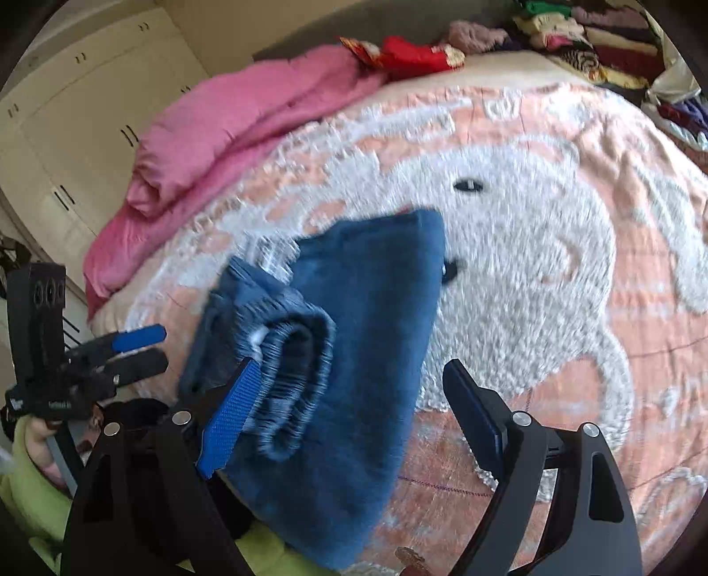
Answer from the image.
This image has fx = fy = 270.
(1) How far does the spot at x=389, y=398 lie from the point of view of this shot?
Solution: ~13.7cm
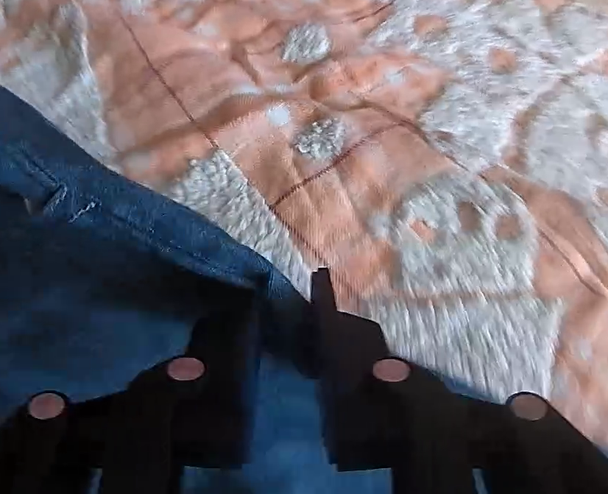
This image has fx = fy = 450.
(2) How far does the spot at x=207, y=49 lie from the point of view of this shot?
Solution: ~19.1cm
